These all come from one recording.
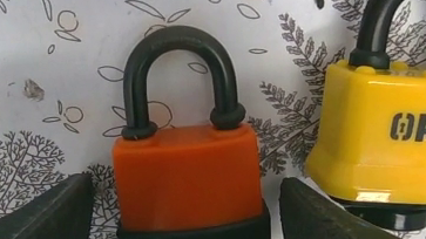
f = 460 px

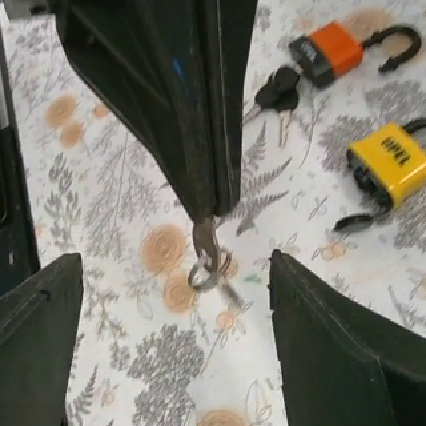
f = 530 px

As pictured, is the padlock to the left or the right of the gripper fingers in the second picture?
right
